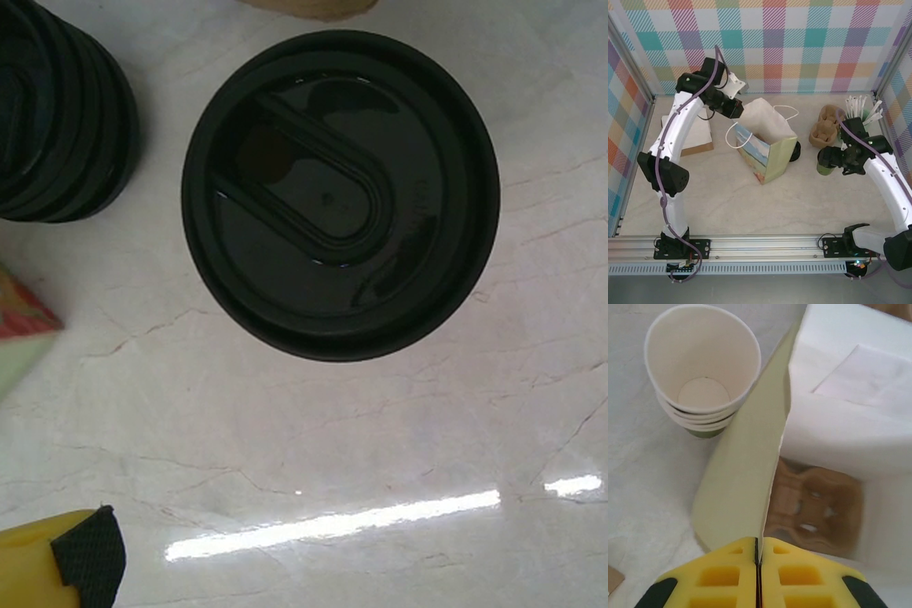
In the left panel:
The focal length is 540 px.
(1) Should the TCP slide left or right to align with the takeout coffee at <340, 193>? Format: JSON
Solution: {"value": "left"}
(2) Where does the takeout coffee at <340, 193> lie vertically with respect to the gripper's line of approach, according to the wrist camera (cm)? A rough figure will do. Format: JSON Positive means up.
Solution: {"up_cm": 4}
